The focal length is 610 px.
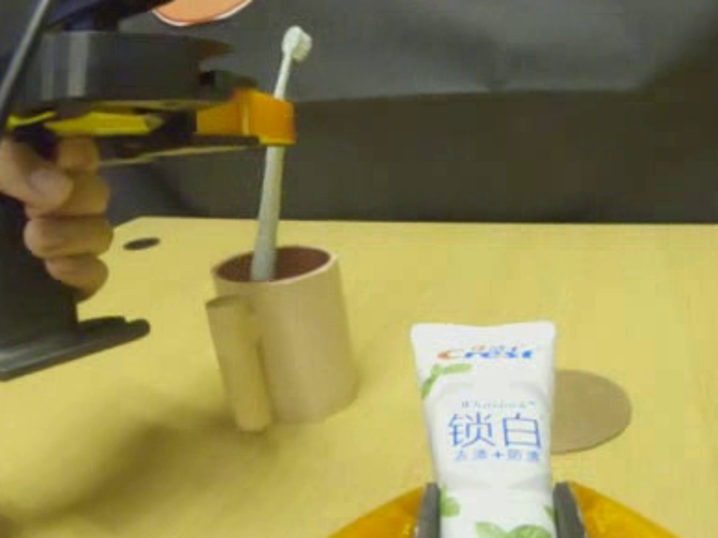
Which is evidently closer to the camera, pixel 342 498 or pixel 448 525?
pixel 448 525

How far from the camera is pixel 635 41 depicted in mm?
567

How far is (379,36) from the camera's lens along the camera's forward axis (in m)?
0.720

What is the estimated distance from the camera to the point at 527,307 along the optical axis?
0.443 m

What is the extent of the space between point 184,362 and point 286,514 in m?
0.194

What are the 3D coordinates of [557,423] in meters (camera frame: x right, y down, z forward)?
(0.100, 0.094, 0.292)

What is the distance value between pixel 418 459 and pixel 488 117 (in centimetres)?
51.0

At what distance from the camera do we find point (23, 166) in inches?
7.39

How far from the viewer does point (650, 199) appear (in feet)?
2.024

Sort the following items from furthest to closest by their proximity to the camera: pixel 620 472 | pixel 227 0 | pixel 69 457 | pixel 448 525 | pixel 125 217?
pixel 125 217 → pixel 227 0 → pixel 69 457 → pixel 620 472 → pixel 448 525

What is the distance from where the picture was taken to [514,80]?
651 mm

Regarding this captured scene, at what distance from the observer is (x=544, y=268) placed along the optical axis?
1.698 feet

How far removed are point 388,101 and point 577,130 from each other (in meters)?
0.237

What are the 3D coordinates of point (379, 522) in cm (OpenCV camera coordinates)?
(0.1, 6.8, 13.0)

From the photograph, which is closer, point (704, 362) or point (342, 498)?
point (342, 498)

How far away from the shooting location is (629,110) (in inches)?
23.33

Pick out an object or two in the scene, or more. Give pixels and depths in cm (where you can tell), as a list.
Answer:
- cup (286, 333): 31.0 cm
- round coaster (590, 409): 29.8 cm
- toothpaste (492, 503): 12.5 cm
- toothbrush (273, 160)

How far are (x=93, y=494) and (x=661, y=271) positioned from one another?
0.470m
